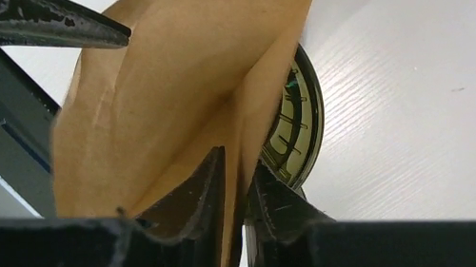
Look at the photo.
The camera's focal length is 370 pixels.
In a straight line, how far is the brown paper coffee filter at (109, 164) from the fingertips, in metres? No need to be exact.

0.05 m

